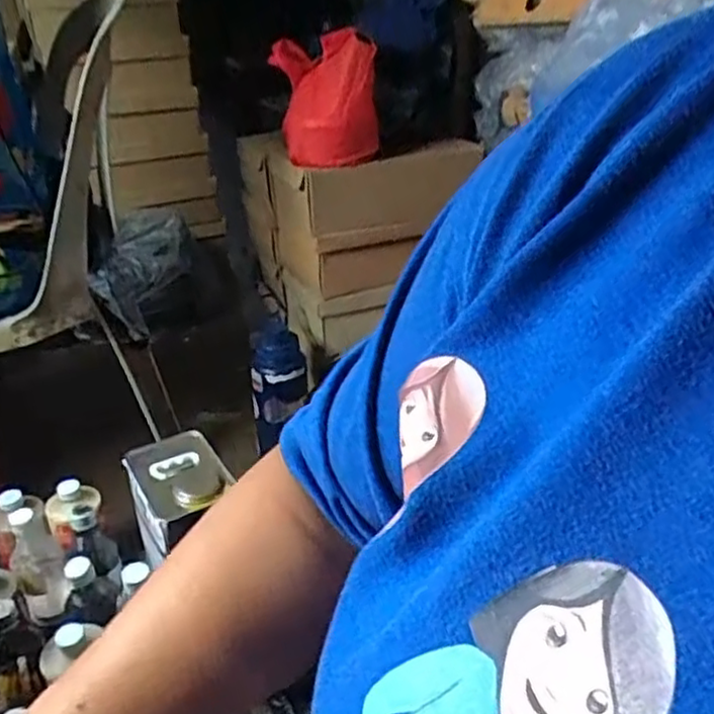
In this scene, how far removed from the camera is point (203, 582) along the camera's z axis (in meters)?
0.316

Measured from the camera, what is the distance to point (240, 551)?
321mm

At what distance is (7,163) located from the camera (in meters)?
0.883

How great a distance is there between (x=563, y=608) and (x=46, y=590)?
935 millimetres

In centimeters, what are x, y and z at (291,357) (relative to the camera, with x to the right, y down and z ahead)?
(-10.0, 0.1, 109.3)

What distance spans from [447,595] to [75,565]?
0.763 metres

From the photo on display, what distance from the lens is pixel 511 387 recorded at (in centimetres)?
20.5

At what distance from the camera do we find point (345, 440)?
307 millimetres

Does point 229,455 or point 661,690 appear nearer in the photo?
point 661,690

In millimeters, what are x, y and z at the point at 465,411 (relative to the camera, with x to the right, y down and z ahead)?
(32, 16, 210)

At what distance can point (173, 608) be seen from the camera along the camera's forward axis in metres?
0.312

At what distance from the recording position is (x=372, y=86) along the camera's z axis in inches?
41.58

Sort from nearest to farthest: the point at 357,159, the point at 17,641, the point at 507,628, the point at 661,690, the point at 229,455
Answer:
1. the point at 661,690
2. the point at 507,628
3. the point at 17,641
4. the point at 357,159
5. the point at 229,455

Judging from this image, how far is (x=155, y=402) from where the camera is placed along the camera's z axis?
46.98 inches

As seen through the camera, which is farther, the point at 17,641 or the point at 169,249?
the point at 169,249

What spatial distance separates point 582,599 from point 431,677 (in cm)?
4.2

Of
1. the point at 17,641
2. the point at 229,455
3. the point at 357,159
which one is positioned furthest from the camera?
the point at 229,455

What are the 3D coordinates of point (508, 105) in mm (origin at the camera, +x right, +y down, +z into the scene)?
(237, -394, 1115)

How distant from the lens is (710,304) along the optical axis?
16.7 centimetres

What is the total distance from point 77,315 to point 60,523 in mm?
291

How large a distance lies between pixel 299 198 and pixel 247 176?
15.2 cm

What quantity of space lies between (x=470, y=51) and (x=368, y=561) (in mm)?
1104

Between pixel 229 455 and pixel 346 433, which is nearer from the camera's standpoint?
pixel 346 433
